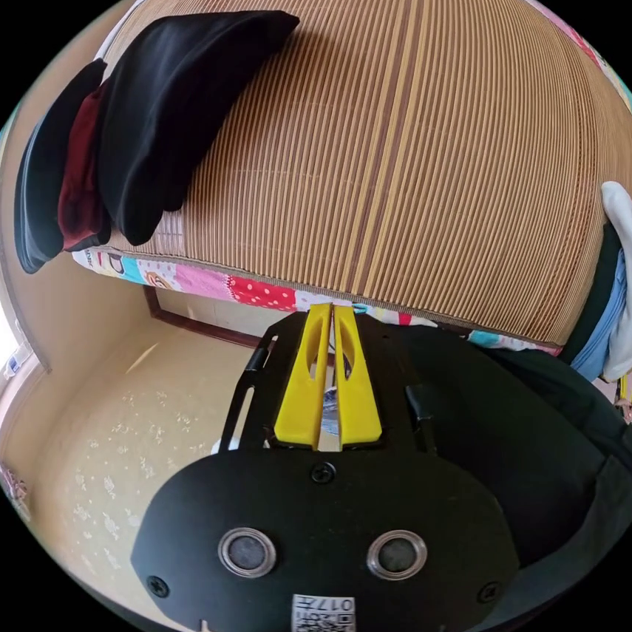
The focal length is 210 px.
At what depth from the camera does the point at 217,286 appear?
0.464 m

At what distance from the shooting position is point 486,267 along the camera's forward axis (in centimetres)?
33.3

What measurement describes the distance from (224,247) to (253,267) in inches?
3.14

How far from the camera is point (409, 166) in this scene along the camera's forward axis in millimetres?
273

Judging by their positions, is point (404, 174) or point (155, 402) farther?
point (155, 402)

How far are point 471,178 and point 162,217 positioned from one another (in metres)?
0.671

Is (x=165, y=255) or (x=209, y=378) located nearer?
(x=165, y=255)

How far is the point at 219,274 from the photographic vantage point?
45.1cm

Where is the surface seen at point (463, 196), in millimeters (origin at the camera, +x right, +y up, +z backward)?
(258, 214, -275)

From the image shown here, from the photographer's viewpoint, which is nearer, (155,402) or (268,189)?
(268,189)

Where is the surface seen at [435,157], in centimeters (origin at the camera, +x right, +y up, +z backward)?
(19.7, 27.0, -25.5)

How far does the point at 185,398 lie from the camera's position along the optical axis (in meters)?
1.190

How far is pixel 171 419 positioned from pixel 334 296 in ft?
4.370

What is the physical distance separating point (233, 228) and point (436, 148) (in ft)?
1.344

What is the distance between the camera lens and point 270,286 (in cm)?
43.7

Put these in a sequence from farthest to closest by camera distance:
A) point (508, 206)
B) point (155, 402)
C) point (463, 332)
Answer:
point (155, 402), point (463, 332), point (508, 206)

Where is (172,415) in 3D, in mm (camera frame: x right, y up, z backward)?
(-920, -629, -1070)

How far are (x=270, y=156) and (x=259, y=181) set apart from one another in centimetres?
5.1

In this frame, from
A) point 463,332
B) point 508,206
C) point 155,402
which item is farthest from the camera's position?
point 155,402

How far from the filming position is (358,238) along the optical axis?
35.7cm

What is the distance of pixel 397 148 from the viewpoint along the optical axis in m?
0.263

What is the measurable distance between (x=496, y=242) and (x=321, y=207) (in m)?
0.356

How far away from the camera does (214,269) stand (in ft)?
1.464
